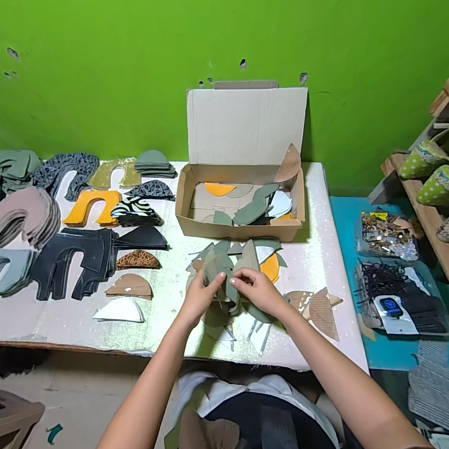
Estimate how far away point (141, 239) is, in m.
0.600
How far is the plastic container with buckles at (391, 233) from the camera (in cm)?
69.6
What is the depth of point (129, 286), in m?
0.551
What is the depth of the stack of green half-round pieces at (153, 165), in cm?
74.1
